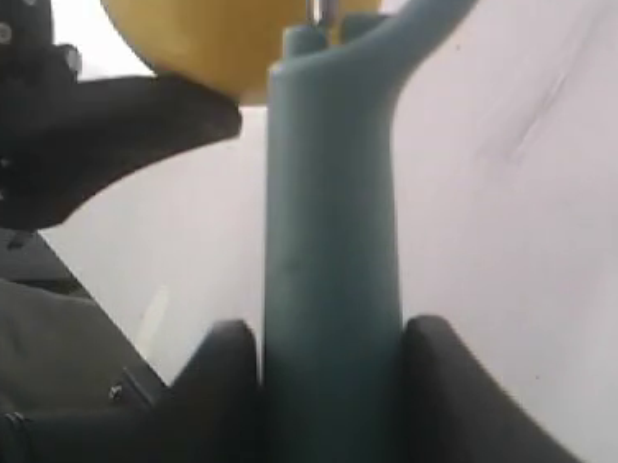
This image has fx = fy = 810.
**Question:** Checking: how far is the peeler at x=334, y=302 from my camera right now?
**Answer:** About 10.3 centimeters.

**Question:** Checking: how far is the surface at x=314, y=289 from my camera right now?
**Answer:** About 10.4 centimeters.

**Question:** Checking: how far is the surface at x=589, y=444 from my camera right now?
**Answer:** About 32.6 centimeters.

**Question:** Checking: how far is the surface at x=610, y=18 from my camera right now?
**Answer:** About 33.5 centimeters.

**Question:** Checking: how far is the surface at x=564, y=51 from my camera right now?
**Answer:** About 34.9 centimeters.

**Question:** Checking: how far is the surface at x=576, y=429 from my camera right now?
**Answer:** About 33.0 centimeters.

